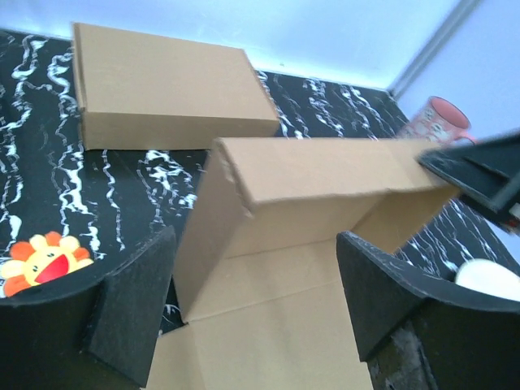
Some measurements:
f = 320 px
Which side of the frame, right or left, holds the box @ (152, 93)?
left
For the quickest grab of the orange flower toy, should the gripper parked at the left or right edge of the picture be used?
left
